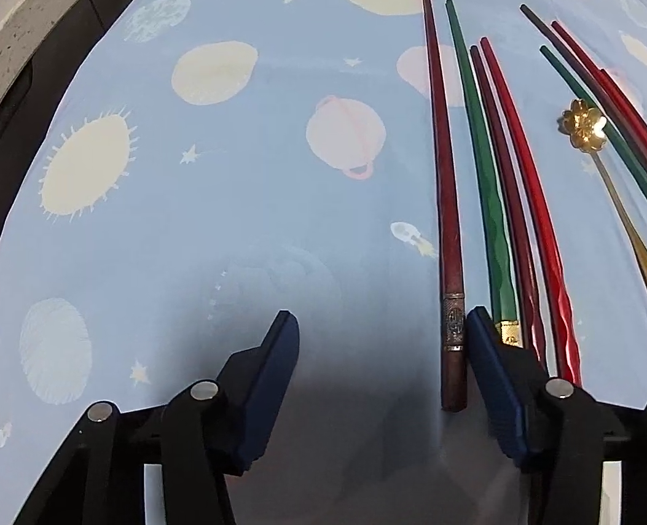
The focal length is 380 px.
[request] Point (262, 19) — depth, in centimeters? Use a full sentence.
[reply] In this image, the depth of point (262, 19) is roughly 19.1 cm.
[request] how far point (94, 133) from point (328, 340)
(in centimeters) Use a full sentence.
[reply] The straight-line distance between point (94, 133) and point (328, 340) is 16.6 cm.
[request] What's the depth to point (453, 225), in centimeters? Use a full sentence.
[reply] Point (453, 225) has a depth from the camera of 13.5 cm.
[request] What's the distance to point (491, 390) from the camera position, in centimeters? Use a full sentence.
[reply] Seen from the camera, point (491, 390) lies at a depth of 8.8 cm.
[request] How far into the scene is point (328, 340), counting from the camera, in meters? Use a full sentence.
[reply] The distance from the camera to point (328, 340) is 0.126 m.
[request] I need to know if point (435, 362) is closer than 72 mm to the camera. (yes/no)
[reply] no
